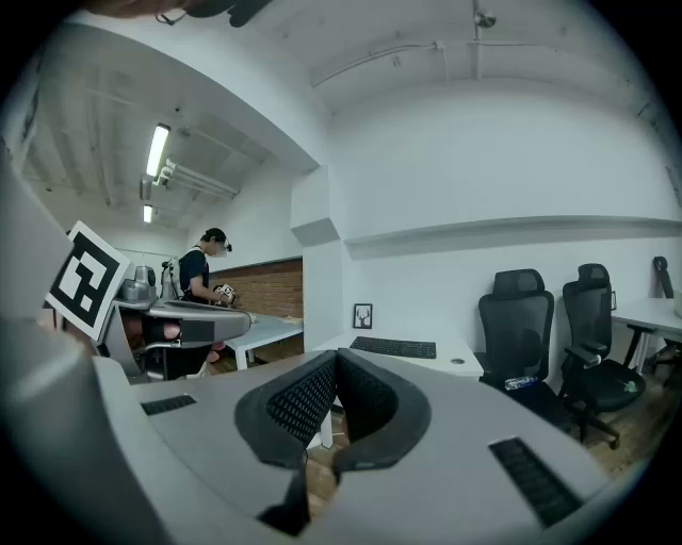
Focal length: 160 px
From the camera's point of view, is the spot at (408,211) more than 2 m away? no
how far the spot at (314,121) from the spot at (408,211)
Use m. 1.27 m
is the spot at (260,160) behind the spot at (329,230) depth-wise yes
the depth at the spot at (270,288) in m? 1.89 m
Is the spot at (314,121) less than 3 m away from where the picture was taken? yes
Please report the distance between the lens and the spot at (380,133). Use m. 1.16 m
